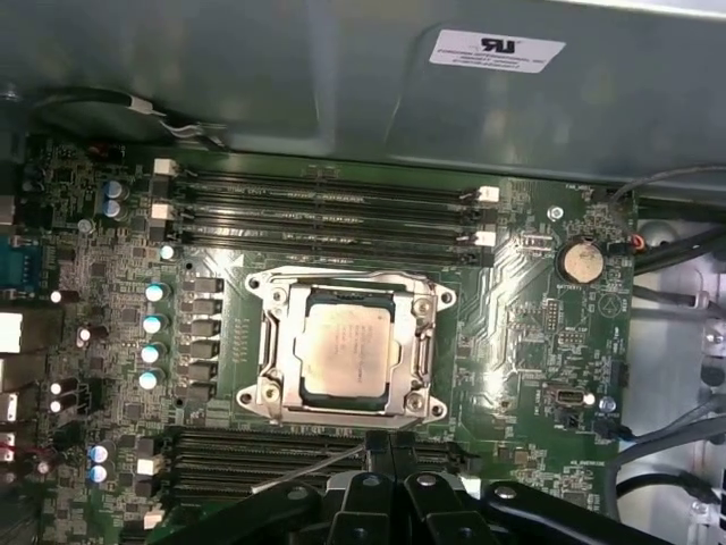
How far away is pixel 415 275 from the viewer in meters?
0.22

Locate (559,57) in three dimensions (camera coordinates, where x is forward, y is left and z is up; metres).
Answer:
(0.113, -0.050, 0.056)

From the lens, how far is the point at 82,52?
136mm

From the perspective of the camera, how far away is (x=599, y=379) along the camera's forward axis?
8.97 inches

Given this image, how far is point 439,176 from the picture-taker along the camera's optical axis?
22.0 cm

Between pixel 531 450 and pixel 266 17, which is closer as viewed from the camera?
pixel 266 17

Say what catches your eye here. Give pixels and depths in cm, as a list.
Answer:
- coin battery (581, 261): 22.0 cm
- thin silvery locking lever (307, 470): 21.4 cm
- cpu cover (422, 361): 21.6 cm

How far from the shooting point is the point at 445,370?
22.3 cm

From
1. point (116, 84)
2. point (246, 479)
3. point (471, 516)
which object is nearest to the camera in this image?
point (471, 516)

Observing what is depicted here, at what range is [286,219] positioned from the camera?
21.6 cm

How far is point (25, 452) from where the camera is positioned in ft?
0.67

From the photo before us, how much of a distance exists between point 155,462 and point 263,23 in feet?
0.60

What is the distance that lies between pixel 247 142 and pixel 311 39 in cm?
10.5

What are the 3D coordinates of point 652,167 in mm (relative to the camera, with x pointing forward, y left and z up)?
(198, -130, 49)

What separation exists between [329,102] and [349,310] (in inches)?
3.74

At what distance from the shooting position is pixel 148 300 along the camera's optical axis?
0.21m

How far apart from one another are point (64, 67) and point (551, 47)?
14.8 cm

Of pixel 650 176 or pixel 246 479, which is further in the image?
pixel 246 479
